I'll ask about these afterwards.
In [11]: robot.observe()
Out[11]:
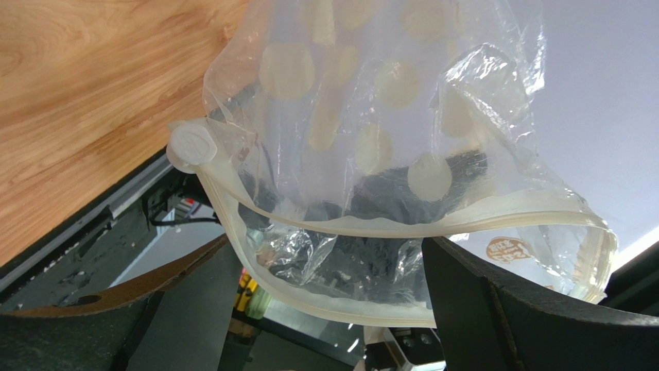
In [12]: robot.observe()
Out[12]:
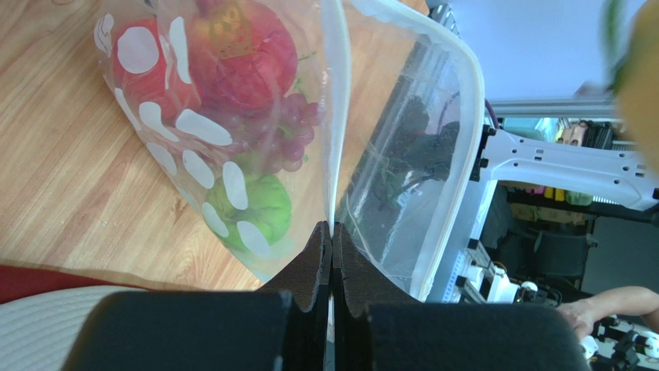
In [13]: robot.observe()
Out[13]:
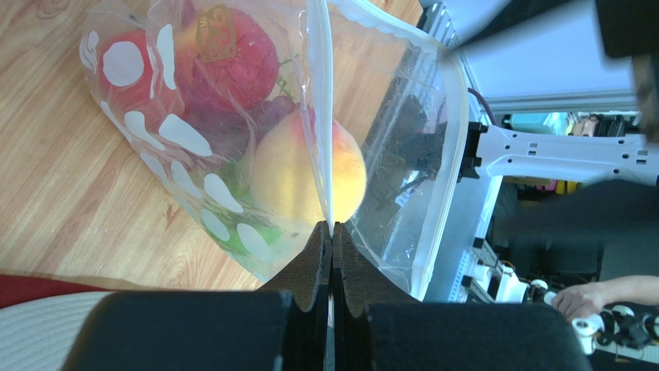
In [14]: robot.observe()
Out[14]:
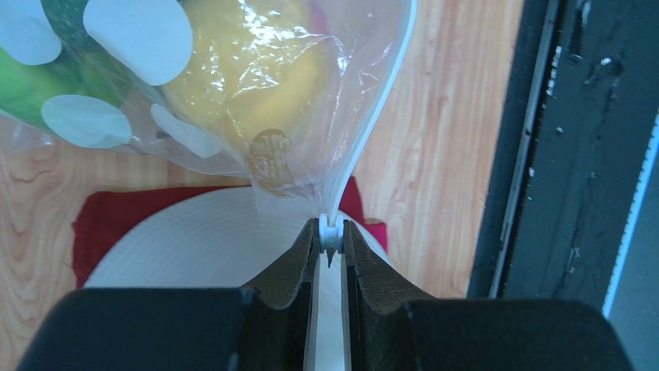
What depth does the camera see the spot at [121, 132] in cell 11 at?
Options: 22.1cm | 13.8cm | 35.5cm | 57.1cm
35.5cm

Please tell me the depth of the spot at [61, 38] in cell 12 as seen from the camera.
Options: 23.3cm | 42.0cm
23.3cm

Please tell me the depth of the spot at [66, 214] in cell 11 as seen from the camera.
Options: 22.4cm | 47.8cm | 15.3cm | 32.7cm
32.7cm

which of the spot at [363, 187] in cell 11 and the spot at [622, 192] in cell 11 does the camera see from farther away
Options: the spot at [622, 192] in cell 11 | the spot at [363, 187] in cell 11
the spot at [622, 192] in cell 11

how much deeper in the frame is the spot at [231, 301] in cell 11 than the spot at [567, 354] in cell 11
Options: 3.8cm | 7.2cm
7.2cm

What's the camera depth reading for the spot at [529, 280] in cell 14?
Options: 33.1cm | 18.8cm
33.1cm

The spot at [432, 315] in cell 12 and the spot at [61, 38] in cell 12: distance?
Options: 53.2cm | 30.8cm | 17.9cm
30.8cm

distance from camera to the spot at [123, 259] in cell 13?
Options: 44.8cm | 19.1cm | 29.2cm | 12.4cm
29.2cm

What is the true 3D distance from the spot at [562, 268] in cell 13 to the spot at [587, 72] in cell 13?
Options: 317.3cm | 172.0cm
317.3cm

